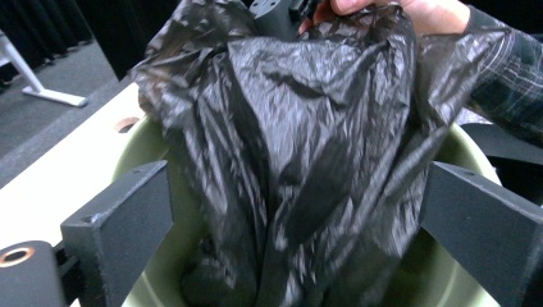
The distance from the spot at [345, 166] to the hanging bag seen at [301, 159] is 2.5cm.
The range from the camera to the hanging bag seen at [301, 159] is 15.5cm.
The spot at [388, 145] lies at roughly 15.9cm from the camera.
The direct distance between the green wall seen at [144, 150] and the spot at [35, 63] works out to 254.4cm.
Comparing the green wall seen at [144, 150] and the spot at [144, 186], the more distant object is the green wall seen at [144, 150].
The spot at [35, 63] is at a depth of 202.2cm.
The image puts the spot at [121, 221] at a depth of 6.5cm.
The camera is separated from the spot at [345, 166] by 15.6cm.
